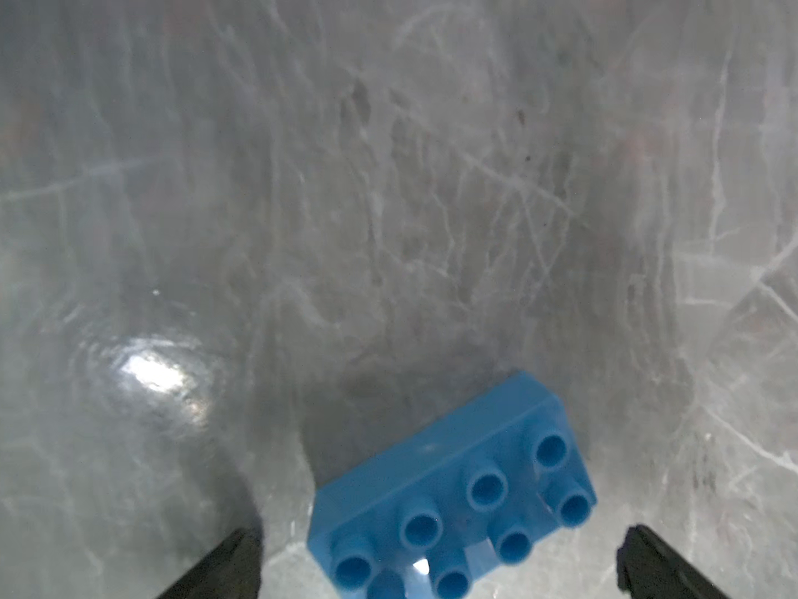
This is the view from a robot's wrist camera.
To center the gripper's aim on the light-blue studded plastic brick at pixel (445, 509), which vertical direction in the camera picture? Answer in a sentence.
The gripper should go up.
